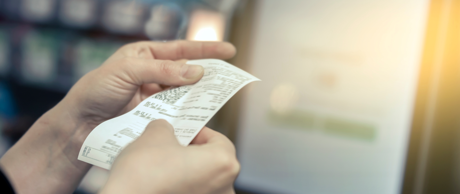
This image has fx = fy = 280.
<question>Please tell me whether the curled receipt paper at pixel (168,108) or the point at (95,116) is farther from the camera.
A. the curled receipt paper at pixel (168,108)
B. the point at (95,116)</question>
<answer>B</answer>
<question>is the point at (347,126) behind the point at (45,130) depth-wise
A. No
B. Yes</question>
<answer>B</answer>
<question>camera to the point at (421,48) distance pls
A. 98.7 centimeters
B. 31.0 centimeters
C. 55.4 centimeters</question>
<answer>B</answer>
